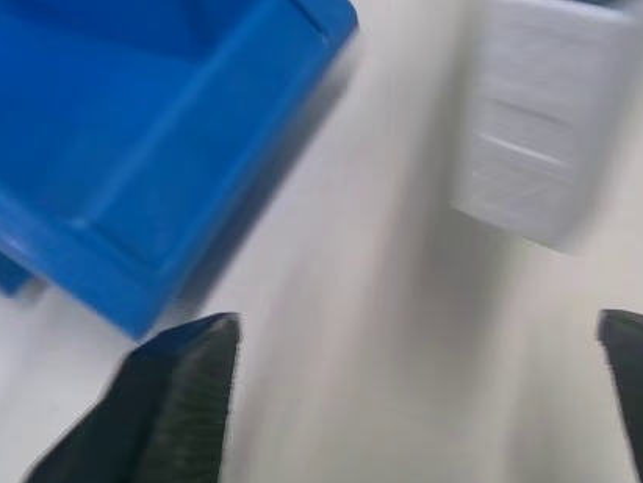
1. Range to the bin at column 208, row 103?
About 164 mm
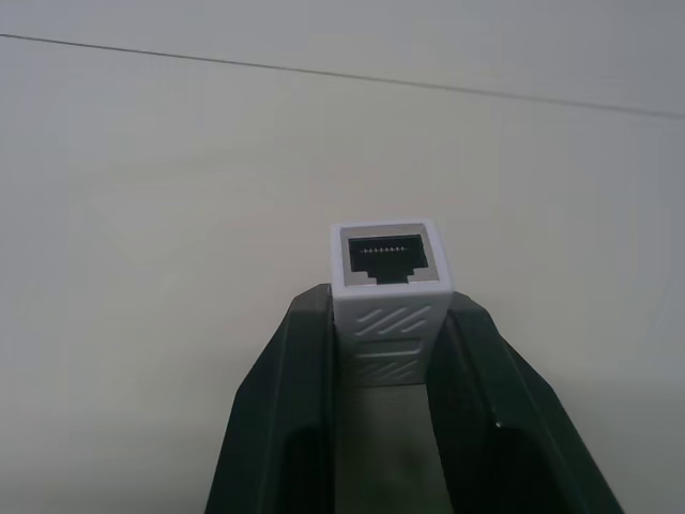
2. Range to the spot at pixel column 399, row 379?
About 89 mm
